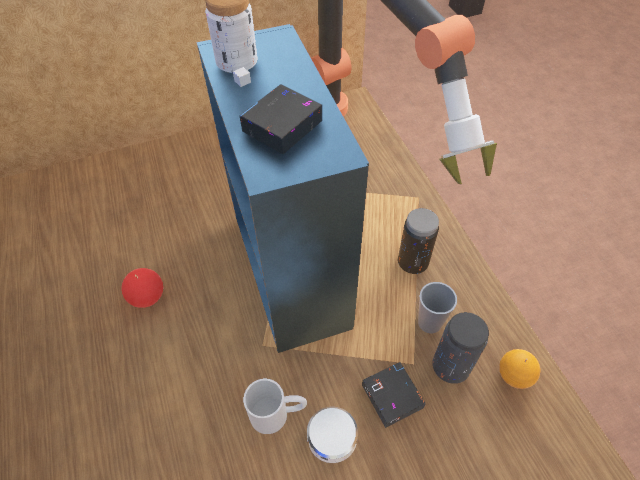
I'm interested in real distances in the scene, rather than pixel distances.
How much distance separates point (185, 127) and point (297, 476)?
93.7 centimetres

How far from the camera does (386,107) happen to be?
7.913 feet

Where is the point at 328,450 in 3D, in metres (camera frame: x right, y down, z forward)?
(0.014, 0.341, 0.841)

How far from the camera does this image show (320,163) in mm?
651

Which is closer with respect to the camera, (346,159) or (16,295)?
(346,159)

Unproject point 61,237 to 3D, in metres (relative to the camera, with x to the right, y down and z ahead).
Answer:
(-0.572, -0.006, 1.148)

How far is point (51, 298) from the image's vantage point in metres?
1.056

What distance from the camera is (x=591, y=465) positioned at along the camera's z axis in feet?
2.807

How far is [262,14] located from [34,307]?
82.1 centimetres

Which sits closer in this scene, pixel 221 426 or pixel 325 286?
pixel 325 286

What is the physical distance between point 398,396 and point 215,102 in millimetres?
599

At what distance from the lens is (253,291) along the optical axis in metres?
1.061

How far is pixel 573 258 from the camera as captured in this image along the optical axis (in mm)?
1899

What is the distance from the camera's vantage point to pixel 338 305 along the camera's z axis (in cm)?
91.0

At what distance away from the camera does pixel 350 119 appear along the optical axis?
1.370 m

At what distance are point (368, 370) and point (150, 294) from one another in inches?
17.28

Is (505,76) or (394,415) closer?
(394,415)
